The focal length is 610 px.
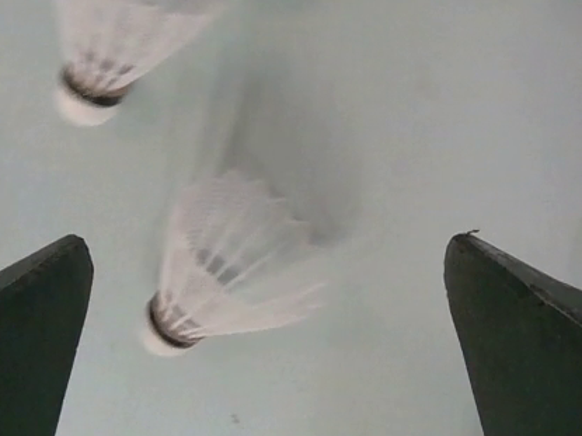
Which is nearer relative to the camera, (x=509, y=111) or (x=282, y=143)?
(x=509, y=111)

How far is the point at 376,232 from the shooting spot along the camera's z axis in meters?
0.235

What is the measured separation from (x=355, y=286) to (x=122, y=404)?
5.06 inches

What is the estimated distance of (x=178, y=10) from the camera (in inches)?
7.97

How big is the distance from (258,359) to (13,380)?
0.535 feet

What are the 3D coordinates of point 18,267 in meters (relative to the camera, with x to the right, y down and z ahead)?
(-0.053, 0.010, 0.116)

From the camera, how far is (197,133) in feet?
0.813

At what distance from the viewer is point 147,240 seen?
0.265 metres

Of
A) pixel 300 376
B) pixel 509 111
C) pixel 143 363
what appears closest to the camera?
pixel 509 111

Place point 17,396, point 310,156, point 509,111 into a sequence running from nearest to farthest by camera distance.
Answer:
1. point 17,396
2. point 509,111
3. point 310,156

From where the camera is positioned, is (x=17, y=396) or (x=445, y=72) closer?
(x=17, y=396)

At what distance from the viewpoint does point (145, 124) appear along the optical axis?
0.832 ft

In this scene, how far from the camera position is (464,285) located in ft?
0.448

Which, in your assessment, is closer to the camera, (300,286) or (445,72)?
(445,72)

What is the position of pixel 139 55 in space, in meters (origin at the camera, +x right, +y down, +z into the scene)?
(-0.055, -0.059, 0.214)

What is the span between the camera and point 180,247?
0.260 meters

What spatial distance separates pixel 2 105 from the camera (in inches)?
10.74

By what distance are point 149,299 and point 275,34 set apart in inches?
5.05

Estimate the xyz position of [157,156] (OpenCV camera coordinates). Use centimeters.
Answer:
(-5.7, -2.6, 25.5)

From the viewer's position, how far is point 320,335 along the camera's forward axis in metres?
0.251

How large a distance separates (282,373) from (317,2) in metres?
0.152

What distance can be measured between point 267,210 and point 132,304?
8.0cm

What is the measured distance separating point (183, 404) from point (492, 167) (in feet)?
0.554
